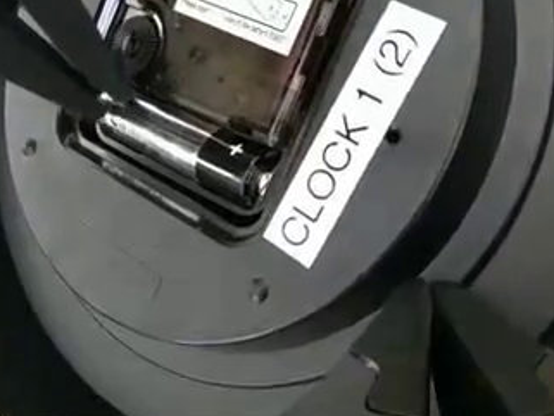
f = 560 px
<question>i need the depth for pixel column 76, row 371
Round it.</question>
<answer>16 cm</answer>
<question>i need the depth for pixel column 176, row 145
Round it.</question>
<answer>12 cm</answer>
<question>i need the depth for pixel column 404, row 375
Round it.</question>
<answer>7 cm</answer>
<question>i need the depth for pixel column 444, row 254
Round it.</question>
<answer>10 cm</answer>
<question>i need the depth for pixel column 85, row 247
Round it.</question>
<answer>14 cm</answer>
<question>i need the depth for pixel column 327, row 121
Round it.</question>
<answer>11 cm</answer>
